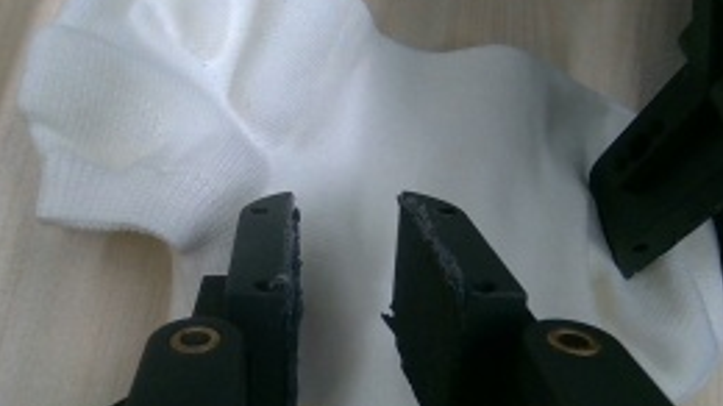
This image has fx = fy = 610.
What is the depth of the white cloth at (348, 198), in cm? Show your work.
Actual span ≈ 13.8 cm
Opposite edges: (30, 54), (714, 365)
Apparent span = √((714 - 30)² + (365 - 54)²) = 751 px
Depth = focal length × actual span / apparent span = 610 × 13.8 / 751 = 11.2 cm
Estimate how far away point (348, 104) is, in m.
0.126
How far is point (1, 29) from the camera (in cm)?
13.5
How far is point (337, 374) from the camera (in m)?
0.107
